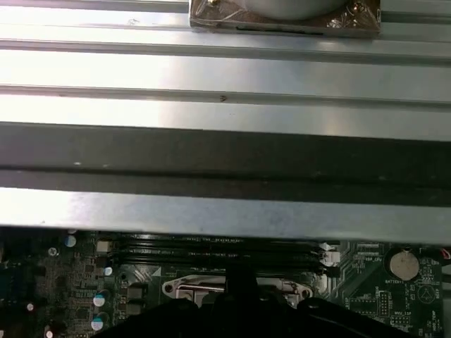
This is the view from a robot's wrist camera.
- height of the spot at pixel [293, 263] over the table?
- 2.4 cm.
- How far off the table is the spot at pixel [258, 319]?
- 11.7 cm.
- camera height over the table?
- 22.1 cm.
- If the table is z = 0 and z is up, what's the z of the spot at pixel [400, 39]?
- 0.0 cm.
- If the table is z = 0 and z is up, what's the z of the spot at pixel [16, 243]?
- 3.0 cm.
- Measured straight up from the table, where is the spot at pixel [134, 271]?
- 2.1 cm.
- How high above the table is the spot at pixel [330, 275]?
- 3.0 cm.
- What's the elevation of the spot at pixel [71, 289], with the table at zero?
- 2.0 cm.
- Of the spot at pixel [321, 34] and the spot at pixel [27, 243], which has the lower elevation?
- The spot at pixel [321, 34].
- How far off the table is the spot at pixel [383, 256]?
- 2.2 cm.
